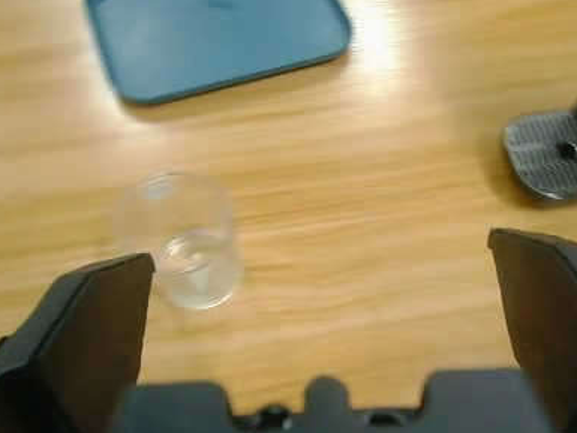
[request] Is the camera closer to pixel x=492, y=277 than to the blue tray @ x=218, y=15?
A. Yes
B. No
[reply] A
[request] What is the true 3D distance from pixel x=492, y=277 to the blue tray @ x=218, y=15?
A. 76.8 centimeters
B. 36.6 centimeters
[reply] B
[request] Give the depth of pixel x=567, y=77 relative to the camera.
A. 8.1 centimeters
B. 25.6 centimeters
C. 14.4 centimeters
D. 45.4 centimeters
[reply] D
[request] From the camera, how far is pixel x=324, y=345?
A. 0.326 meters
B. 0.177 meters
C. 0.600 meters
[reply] A
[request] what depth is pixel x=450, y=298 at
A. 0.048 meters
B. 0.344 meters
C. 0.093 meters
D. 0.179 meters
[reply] B
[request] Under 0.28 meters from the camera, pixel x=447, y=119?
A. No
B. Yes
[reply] A
